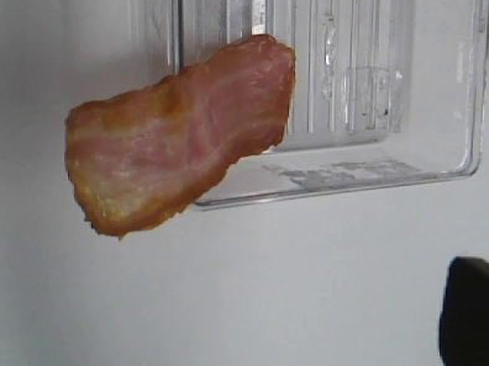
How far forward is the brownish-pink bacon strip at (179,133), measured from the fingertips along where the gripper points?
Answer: 8.0 cm ahead.
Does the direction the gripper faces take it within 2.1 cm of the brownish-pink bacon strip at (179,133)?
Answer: yes
